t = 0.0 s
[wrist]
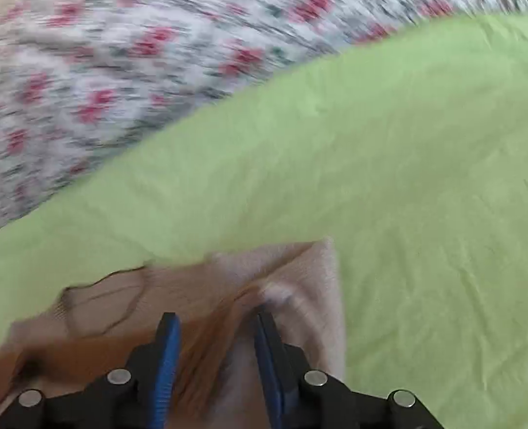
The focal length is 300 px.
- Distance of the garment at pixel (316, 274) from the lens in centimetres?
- About 17.7 cm.
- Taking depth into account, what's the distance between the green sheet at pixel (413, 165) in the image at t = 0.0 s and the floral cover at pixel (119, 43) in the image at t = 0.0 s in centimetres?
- About 33.4 cm.
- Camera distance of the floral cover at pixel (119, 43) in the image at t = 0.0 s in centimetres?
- About 29.3 cm.
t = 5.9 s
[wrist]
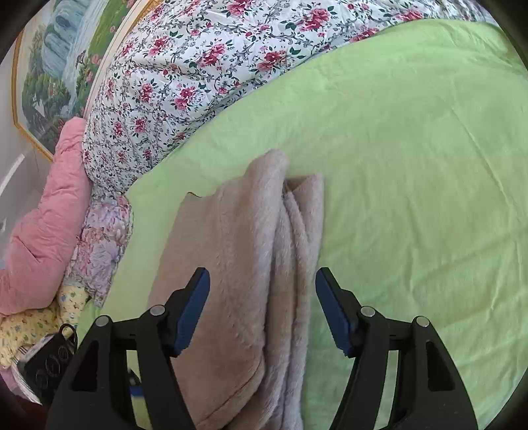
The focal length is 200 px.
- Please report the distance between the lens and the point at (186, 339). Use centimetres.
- About 7.3 cm.
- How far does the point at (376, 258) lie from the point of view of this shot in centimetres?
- About 12.8 cm.
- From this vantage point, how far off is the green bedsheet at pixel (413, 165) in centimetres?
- About 13.5 cm.
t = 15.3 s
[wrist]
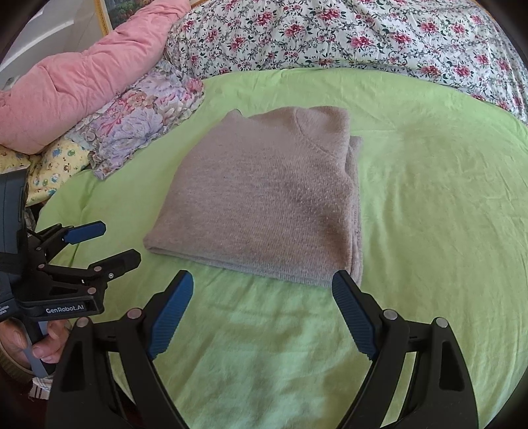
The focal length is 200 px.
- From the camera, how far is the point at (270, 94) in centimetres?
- About 46.4 cm.
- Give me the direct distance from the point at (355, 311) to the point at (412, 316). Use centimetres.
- About 9.9 cm.
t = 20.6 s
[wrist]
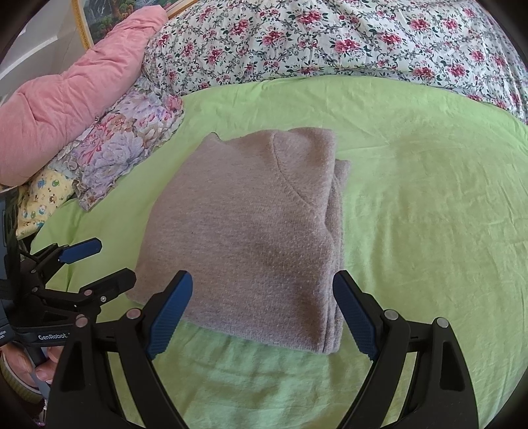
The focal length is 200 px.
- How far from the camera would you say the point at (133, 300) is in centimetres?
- About 17.9 cm.
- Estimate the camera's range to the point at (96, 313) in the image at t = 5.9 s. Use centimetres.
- About 53.2 cm.
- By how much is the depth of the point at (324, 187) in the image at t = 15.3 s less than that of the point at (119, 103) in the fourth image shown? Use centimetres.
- 29.2 cm.
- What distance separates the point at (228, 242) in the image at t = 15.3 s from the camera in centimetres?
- About 17.5 cm.
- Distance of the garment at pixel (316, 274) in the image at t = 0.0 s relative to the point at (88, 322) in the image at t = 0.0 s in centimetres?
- About 23.9 cm.
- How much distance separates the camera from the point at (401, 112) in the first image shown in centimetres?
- About 27.1 cm.
